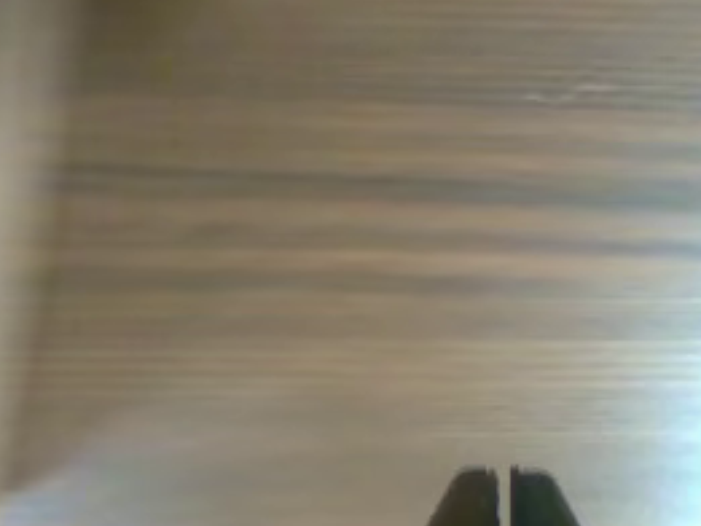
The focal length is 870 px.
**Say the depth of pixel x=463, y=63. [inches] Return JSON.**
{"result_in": 6.5}

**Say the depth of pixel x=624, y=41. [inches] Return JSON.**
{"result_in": 6.2}

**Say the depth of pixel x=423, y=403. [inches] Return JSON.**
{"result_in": 7.5}

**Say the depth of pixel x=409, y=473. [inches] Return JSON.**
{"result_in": 7.8}

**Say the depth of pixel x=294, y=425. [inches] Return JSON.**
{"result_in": 7.8}

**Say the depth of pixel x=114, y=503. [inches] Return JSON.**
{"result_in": 8.3}

